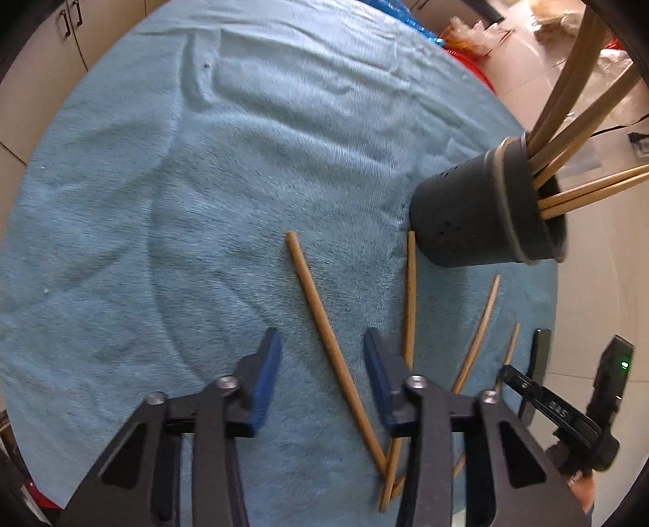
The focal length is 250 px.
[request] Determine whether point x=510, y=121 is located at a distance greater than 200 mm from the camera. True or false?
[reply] True.
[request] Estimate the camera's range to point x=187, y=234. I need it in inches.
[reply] 4.8 in.
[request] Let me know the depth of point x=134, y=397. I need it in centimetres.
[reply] 10.0 cm.
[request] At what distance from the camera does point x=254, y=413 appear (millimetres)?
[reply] 65 mm.
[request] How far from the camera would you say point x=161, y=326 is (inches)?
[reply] 4.4 in.
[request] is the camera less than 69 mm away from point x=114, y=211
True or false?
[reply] False.
